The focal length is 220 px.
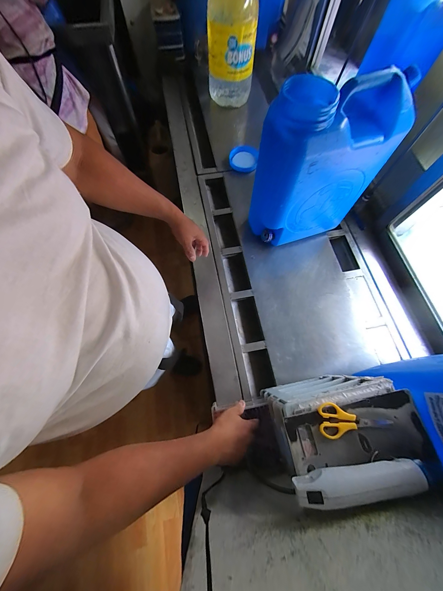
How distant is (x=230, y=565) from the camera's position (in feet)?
0.923

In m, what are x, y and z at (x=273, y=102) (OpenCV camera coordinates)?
(0.115, -0.426, 0.480)

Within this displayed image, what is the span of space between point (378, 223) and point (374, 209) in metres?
0.055

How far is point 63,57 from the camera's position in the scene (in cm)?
87.9

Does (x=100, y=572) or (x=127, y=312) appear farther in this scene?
(x=100, y=572)

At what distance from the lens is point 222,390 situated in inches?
25.31

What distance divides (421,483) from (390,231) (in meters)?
0.799

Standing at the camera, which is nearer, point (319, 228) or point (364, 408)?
point (364, 408)

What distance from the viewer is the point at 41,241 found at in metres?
0.196

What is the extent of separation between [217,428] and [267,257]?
58.9cm

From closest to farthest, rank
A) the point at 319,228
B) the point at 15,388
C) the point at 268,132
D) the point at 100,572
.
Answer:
1. the point at 15,388
2. the point at 268,132
3. the point at 319,228
4. the point at 100,572

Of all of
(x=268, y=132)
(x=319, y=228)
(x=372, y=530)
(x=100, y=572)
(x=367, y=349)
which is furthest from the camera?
(x=100, y=572)

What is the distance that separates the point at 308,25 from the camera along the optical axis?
1258 mm

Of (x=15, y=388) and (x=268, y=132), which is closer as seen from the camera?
(x=15, y=388)

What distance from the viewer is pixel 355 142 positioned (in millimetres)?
513

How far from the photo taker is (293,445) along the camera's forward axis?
0.373 m

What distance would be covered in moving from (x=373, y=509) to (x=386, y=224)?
0.862m

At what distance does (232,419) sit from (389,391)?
30.8 cm

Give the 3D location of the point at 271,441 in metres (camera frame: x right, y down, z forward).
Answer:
(0.117, 0.337, 0.501)

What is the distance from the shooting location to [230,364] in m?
0.659

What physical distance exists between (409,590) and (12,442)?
15.34 inches

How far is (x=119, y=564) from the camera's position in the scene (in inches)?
41.46

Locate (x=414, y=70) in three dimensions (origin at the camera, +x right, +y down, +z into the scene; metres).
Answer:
(0.416, -0.484, 0.468)
